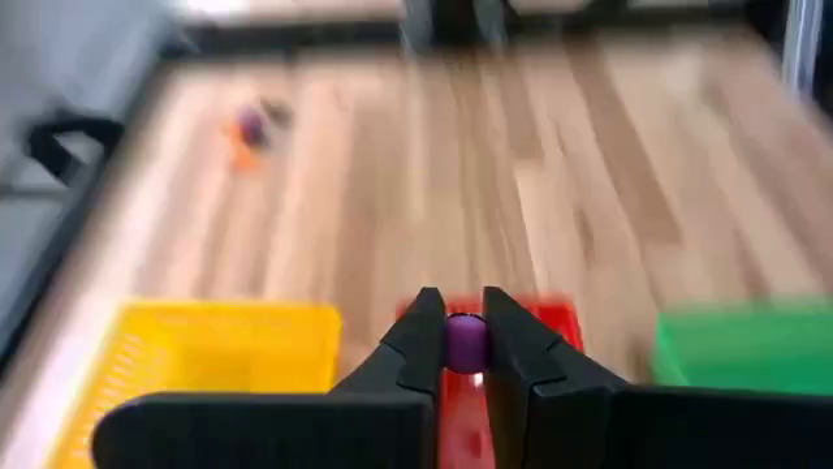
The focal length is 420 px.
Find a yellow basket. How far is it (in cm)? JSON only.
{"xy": [195, 358], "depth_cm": 31.2}
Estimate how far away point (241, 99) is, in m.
0.486
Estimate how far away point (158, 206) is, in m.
0.402
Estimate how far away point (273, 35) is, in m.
0.536
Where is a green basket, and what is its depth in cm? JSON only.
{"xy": [749, 358], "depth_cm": 29.5}
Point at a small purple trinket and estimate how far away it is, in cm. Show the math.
Location: (465, 340)
Endpoints: (467, 313), (467, 374)
Apparent size = 374 - 313 = 61 px
Physical size ≈ 1.3 cm
Depth = focal length * physical size / apparent size = 420 * 1.3 / 61 = 9.0 cm
